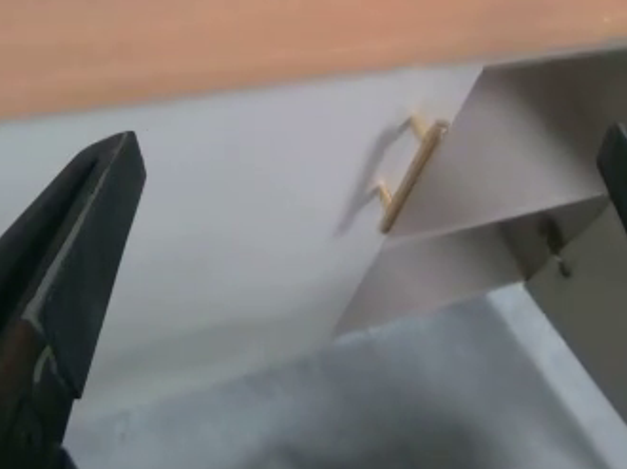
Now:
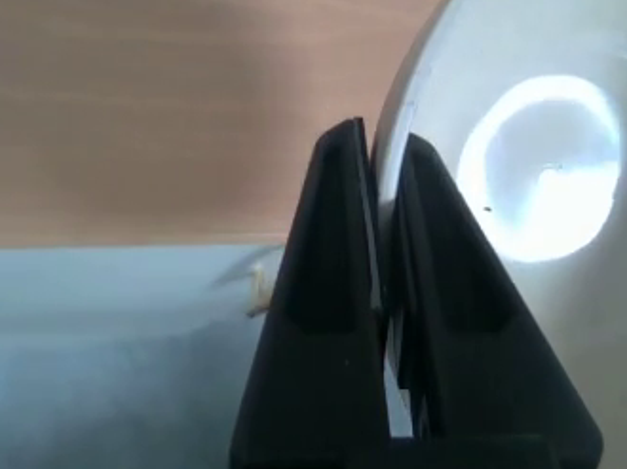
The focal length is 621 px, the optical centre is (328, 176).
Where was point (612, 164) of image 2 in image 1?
out of view
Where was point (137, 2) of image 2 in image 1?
out of view
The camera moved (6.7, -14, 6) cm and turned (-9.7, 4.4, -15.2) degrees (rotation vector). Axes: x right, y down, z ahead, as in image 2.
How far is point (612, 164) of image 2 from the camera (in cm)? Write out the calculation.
Match in image 1: out of view, so can't triangulate
Depth ≈ 16.6 cm
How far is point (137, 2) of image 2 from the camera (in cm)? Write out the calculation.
Match in image 1: out of view, so can't triangulate
Depth ≈ 25.4 cm
